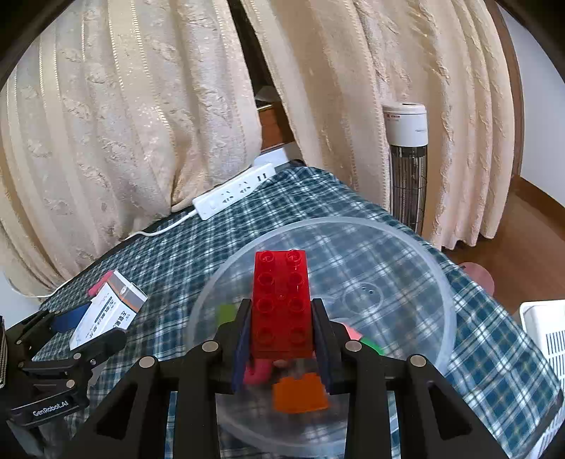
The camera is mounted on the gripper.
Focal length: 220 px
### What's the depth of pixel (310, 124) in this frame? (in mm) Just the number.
456

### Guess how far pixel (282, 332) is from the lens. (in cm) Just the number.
10.3

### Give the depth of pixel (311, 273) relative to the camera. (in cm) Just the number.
22.9

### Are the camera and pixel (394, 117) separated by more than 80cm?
No.

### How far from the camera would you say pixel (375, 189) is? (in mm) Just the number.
465

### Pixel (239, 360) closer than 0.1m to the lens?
Yes.

